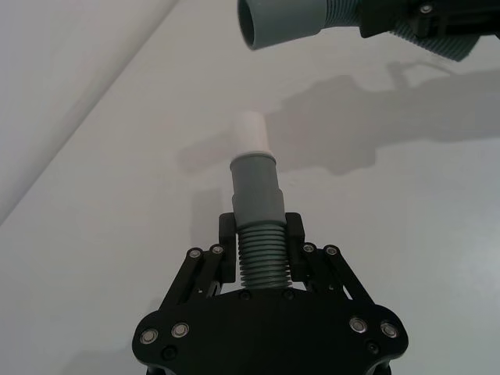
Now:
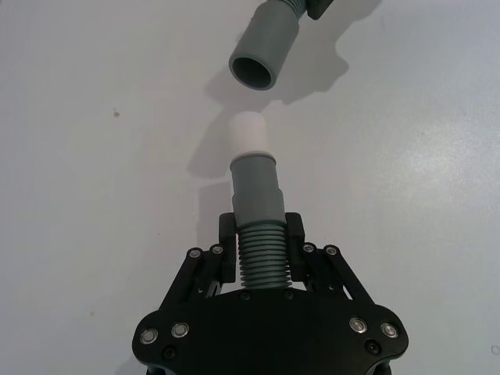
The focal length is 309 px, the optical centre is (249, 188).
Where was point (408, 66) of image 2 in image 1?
out of view
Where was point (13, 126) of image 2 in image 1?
[159, 132]
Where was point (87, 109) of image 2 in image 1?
[227, 132]
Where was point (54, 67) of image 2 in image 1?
[207, 85]
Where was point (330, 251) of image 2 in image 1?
on the gripper
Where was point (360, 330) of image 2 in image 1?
on the gripper
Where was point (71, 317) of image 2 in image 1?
hidden
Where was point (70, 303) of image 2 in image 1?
hidden
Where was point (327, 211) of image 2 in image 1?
[469, 322]
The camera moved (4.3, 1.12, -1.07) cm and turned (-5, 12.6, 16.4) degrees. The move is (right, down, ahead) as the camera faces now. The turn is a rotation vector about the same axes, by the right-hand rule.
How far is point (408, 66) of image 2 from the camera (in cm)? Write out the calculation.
Same point in image 1: out of view, so can't triangulate
Estimated depth ≈ 25.7 cm
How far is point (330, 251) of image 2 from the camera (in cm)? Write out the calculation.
Same point in image 1: it moves with the camera, so can't triangulate
Estimated depth ≈ 14.2 cm
